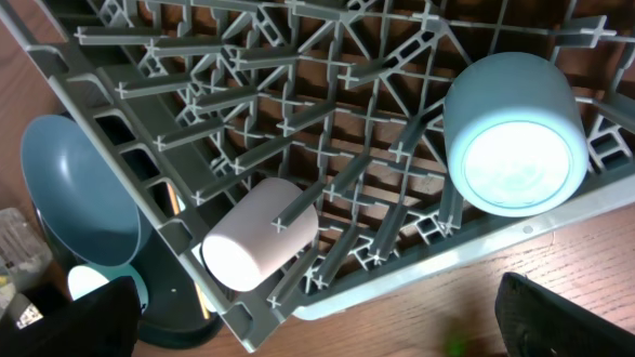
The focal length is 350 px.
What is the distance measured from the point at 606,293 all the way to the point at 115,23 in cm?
50.9

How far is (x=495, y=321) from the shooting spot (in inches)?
12.67

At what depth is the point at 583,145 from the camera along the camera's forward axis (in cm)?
15.4

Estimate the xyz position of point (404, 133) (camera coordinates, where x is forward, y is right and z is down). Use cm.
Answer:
(22.6, 5.6, -2.9)

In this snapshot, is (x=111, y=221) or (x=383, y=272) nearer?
(x=383, y=272)

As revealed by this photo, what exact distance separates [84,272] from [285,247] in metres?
0.36

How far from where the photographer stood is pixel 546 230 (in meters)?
0.25

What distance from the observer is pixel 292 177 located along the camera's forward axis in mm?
336

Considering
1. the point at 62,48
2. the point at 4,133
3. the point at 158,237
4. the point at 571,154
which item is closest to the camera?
the point at 571,154

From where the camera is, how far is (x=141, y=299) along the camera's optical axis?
516 millimetres

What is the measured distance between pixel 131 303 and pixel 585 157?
0.607 ft

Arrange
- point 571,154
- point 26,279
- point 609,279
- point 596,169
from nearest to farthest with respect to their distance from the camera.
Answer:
point 571,154
point 596,169
point 609,279
point 26,279

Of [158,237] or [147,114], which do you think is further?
[158,237]

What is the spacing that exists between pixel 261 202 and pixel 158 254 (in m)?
0.26

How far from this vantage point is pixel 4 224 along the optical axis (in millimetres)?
570

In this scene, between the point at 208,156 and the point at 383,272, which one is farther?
the point at 208,156

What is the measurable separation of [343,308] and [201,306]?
0.750ft

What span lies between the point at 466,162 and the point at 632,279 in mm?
210

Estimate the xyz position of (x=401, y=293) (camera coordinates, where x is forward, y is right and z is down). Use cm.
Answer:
(35.2, 8.5, 11.5)

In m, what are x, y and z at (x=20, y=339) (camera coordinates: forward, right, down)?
(0.065, -0.056, 0.030)

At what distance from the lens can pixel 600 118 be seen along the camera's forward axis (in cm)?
22.3

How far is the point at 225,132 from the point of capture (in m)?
0.36

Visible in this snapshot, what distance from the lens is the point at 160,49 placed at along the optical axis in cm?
26.5
